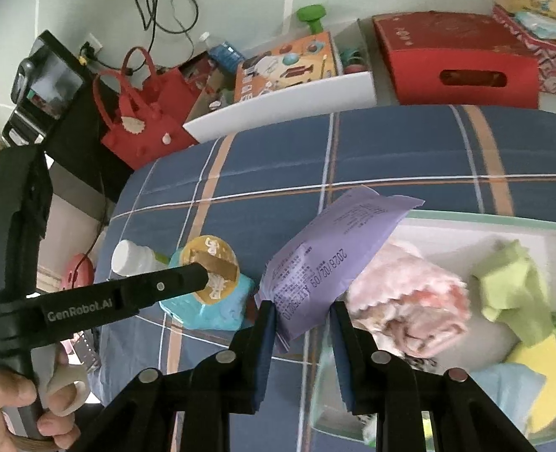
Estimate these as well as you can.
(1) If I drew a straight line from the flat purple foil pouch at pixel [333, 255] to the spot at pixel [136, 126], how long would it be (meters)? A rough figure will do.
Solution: 0.65 m.
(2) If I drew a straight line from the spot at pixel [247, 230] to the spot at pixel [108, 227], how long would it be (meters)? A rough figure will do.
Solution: 0.45 m.
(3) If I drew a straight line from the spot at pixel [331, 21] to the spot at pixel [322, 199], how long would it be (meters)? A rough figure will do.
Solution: 0.53 m.
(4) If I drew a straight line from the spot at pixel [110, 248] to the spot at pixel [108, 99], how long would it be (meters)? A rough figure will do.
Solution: 0.51 m.
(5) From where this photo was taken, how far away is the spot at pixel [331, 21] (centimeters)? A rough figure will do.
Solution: 51 cm.
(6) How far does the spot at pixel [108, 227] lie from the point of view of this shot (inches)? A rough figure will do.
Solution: 22 in.
